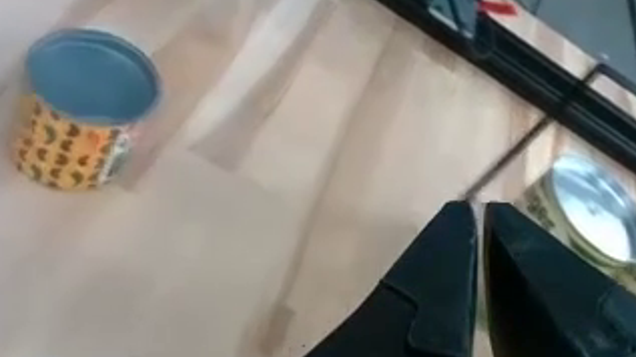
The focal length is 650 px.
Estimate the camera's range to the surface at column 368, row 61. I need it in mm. About 560 mm from the camera.
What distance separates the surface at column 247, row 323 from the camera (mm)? Depth: 368 mm.
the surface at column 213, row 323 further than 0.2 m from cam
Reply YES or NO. YES
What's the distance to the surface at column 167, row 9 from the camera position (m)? 0.486 m or so.
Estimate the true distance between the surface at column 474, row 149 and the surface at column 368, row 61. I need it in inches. ~4.7 in
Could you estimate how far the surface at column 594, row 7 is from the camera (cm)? Around 327.9 cm.
